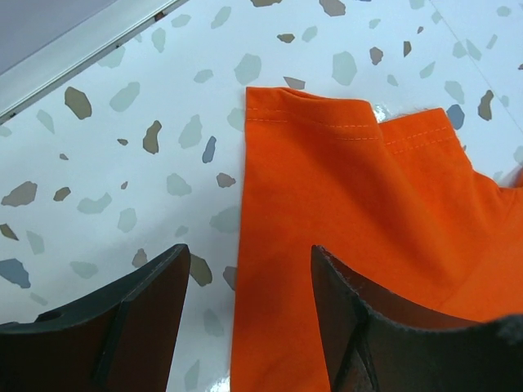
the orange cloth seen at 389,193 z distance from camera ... 18.2 cm.
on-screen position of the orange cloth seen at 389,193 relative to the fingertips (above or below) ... Above.
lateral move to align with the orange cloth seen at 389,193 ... Right 7.9 cm.
